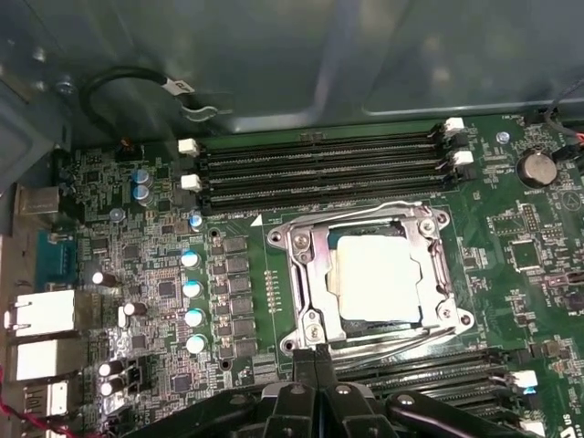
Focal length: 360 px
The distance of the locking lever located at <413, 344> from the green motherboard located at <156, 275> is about 0.14 meters.
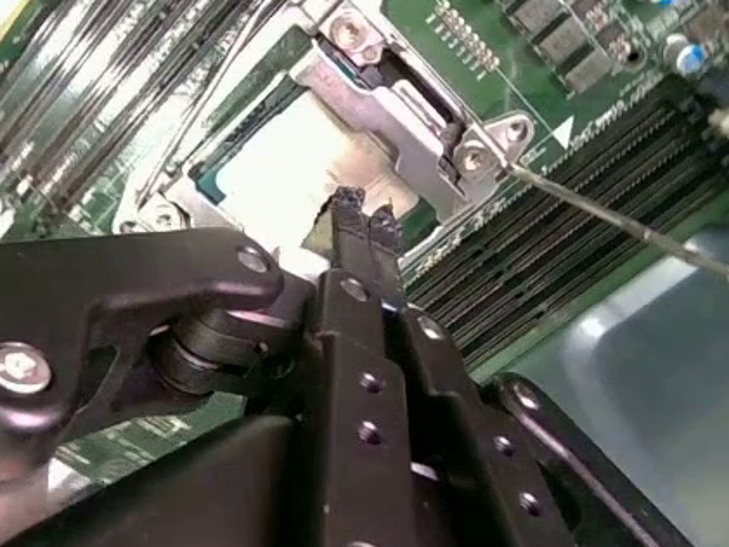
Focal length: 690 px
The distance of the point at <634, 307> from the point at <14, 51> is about 0.19 meters.
